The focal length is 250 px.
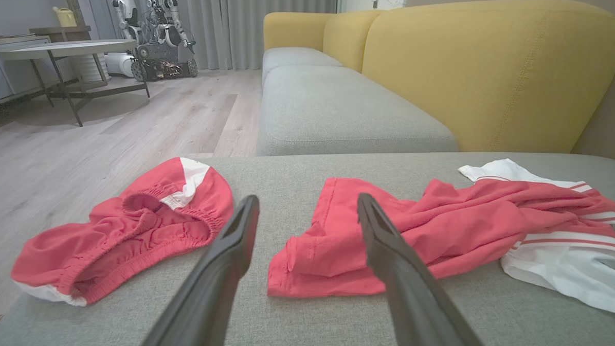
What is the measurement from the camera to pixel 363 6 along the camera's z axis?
236.0 centimetres

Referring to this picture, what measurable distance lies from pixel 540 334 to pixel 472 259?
82 millimetres

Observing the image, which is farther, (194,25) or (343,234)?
(194,25)

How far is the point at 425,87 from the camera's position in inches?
36.26

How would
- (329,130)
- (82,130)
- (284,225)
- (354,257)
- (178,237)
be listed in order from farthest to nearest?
(82,130), (329,130), (284,225), (178,237), (354,257)

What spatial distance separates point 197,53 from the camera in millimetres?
3353

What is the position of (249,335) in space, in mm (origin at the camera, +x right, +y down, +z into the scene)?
(-47, 133, 198)

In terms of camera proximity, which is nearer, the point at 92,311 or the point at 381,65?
the point at 92,311

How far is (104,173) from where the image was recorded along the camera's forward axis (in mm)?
1104

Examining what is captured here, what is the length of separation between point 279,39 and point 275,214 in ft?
9.184

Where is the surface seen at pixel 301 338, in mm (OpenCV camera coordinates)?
(-5, 134, 197)

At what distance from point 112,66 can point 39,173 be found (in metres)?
2.365

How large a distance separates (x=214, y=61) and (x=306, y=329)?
385.3 centimetres

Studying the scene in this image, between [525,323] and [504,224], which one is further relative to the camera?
[504,224]

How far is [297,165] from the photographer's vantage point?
0.444m

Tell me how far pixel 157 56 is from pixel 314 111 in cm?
288.5

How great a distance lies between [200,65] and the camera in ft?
11.226

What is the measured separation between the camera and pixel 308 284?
227mm

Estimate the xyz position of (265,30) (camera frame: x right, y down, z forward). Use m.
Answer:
(-0.442, -1.506, 2.669)

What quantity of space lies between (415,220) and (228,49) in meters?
3.762

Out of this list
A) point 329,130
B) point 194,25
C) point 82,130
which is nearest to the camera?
point 329,130

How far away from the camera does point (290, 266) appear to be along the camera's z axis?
23.0cm

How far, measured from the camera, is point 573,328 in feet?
0.662
